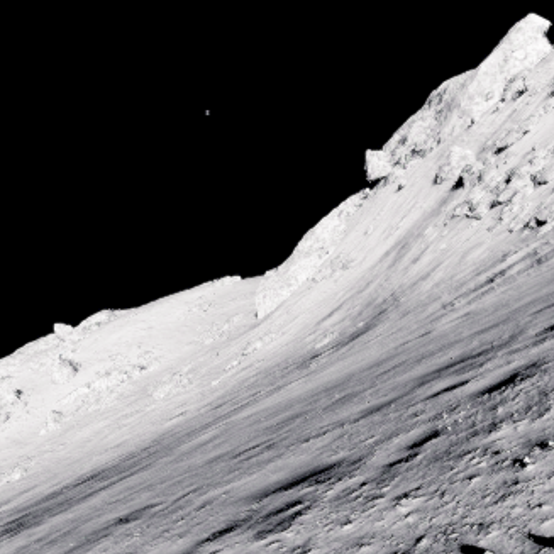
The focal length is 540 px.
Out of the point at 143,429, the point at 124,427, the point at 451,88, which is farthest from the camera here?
the point at 451,88

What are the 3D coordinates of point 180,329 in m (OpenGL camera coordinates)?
(-10.50, -6.01, -58.08)

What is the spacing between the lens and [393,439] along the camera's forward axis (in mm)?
5249

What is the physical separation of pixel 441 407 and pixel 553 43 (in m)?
47.1

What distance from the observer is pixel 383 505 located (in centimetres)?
362

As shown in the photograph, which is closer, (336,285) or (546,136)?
(546,136)

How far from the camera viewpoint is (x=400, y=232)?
132 ft

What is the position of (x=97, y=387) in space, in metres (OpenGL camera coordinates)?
(-17.30, -10.79, -50.56)

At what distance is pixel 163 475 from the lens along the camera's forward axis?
11.6 meters

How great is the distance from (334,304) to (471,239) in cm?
1211

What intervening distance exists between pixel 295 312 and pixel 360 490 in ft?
129

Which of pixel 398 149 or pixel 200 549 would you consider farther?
pixel 398 149

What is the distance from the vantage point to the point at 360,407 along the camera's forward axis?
8.26 m

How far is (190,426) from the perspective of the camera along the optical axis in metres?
25.7

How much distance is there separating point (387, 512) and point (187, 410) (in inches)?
1221

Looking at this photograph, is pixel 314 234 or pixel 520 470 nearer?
pixel 520 470

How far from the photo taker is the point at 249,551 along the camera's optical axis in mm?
3894

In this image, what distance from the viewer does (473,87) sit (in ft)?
154

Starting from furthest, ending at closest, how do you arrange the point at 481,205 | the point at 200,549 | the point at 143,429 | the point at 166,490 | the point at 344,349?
1. the point at 143,429
2. the point at 481,205
3. the point at 344,349
4. the point at 166,490
5. the point at 200,549

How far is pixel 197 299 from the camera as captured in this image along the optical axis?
6661 centimetres

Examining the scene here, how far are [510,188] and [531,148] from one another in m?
5.26

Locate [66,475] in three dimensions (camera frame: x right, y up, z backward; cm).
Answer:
(-1277, -1209, -3103)

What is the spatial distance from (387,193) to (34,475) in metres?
37.7
